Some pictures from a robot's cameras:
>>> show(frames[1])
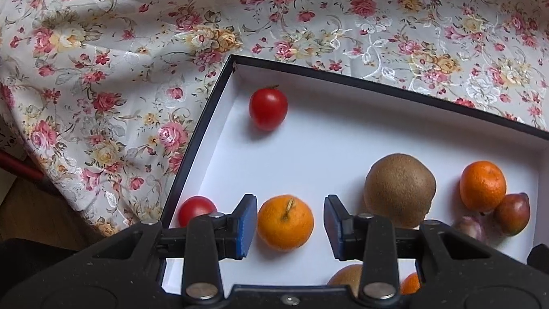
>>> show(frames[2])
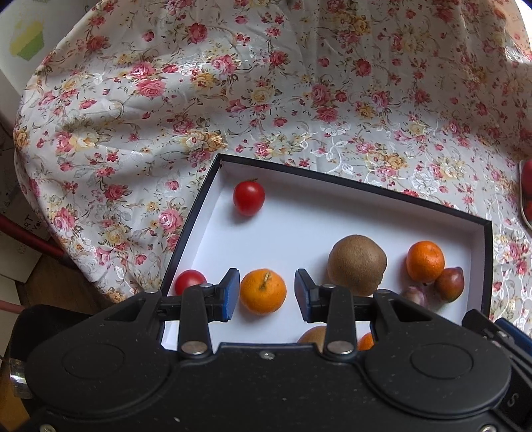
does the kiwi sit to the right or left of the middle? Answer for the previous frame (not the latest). right
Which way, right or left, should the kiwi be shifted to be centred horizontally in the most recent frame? left
